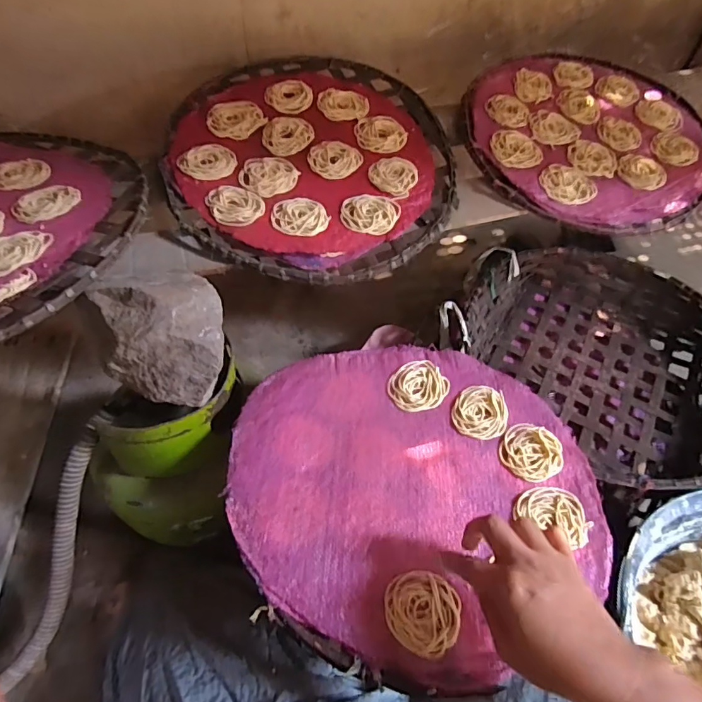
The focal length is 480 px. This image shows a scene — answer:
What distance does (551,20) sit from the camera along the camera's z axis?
927 mm

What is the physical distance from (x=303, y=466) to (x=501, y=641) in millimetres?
238

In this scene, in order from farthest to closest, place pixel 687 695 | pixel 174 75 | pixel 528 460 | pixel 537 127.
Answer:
pixel 174 75 → pixel 537 127 → pixel 528 460 → pixel 687 695

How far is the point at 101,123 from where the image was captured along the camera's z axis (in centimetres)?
89.8

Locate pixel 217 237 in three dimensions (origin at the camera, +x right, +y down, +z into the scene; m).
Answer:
(-0.161, -0.137, 0.583)

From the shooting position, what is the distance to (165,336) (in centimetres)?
46.1

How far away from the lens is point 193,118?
2.224 feet

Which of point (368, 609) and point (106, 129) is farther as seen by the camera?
point (106, 129)

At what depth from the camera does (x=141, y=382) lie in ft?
1.611

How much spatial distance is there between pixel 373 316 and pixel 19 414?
0.667m

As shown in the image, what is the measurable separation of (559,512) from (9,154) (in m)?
0.782

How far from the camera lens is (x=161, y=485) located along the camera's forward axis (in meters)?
0.574

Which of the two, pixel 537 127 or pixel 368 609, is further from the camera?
pixel 537 127

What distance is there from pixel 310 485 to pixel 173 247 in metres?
0.340

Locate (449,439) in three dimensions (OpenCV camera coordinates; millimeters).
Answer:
(107, 96, 514)

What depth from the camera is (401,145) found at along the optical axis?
26.94 inches

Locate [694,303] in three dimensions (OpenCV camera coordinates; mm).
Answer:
(591, -80, 814)

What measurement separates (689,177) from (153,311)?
0.739 metres

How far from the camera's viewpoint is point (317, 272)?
576 millimetres

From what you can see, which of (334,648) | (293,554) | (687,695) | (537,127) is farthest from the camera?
(537,127)

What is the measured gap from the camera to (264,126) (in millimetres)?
681

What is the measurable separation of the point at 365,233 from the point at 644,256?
0.823m

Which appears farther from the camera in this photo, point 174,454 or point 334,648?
point 174,454
